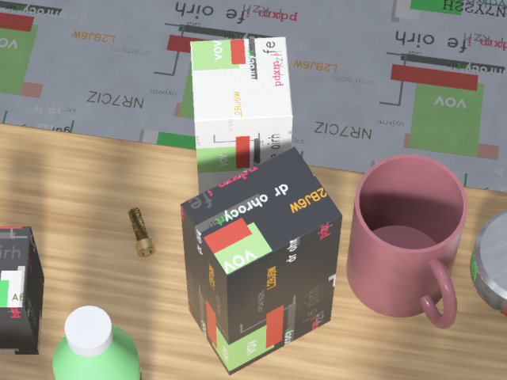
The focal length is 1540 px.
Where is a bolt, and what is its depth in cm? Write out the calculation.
Position in the image: (141, 234)
Opposite edges: (132, 208), (148, 256)
Size in the image = √((148 - 132)² + (256 - 208)²) = 51 px
True size ≈ 4.0 cm
Depth = focal length × true size / size in the image = 1540 × 4.0 / 51 = 120.8 cm
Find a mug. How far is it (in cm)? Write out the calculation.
Position in the image: (408, 220)
Opposite edges: (350, 233), (458, 244)
Size in the image = √((458 - 350)² + (244 - 233)²) = 109 px
True size ≈ 8.1 cm
Depth = focal length × true size / size in the image = 1540 × 8.1 / 109 = 114.4 cm
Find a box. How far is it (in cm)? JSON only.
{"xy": [20, 291], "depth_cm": 110.4}
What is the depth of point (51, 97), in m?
2.15
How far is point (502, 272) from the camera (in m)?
1.17
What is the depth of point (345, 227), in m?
1.23
